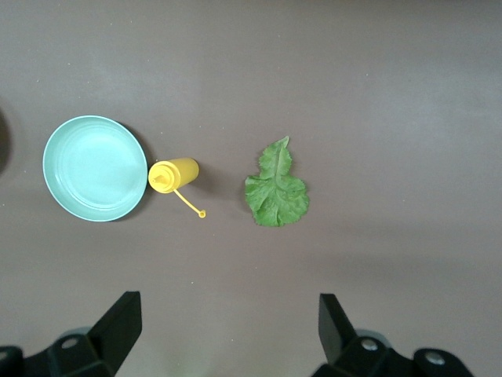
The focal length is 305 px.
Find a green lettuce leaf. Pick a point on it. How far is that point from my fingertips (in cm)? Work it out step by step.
Where the fingertips would meet: at (233, 300), depth ≈ 16.4 cm
Green lettuce leaf: at (276, 188), depth ≈ 57.1 cm
Ahead = object depth - fingertip depth = 57.1 - 16.4 = 40.7 cm
Right of the fingertips ≈ 5.5 cm
Down from the fingertips ≈ -6.1 cm
Distance = √(ahead² + right² + down²) = √(40.7² + 5.5² + (-6.1)²) = 41.5 cm
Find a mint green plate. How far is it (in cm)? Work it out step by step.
Pixel: (93, 167)
Edges: (95, 115), (95, 221)
Apparent span = 221 - 115 = 106 px
Physical span ≈ 19.8 cm
Depth = focal length × physical span / apparent span = 305 × 19.8 / 106 = 57.0 cm
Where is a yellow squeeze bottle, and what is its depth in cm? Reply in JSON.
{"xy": [172, 174], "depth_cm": 43.4}
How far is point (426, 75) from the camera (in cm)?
53.9
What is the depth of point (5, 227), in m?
0.614
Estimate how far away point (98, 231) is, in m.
0.609
